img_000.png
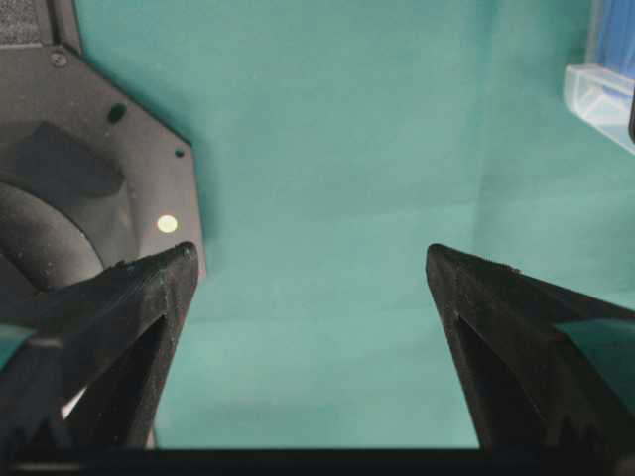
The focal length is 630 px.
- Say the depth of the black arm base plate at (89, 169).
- about 14.5 in
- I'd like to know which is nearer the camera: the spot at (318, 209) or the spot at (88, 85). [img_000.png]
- the spot at (88, 85)
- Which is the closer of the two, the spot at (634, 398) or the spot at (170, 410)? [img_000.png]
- the spot at (634, 398)
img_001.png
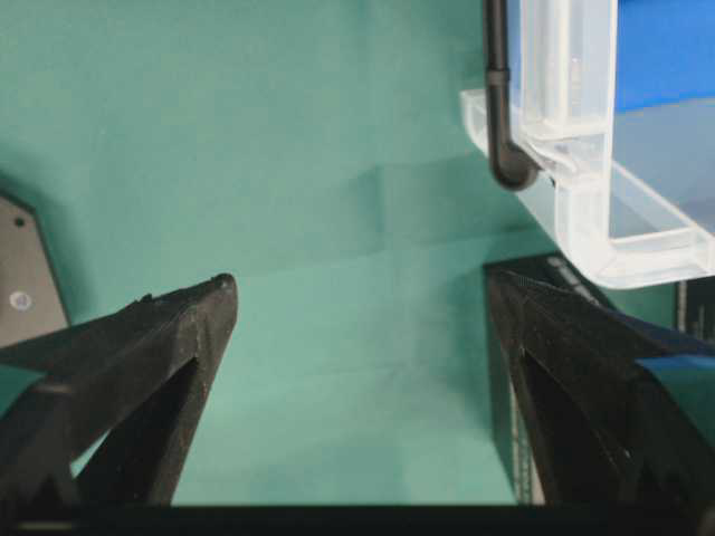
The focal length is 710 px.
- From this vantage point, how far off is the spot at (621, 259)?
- about 9.8 in
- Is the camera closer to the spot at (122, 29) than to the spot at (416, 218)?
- yes
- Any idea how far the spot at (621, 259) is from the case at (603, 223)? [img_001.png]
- about 0.7 in
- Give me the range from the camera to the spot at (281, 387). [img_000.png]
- about 18.7 in
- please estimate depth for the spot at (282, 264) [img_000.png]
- about 16.8 in
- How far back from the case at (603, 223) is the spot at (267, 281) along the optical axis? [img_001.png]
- about 6.9 in
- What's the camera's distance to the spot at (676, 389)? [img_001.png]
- about 3.7 in
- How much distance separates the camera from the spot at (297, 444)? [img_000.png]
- about 19.8 in
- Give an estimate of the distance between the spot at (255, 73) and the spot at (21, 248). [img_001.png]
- about 6.0 in
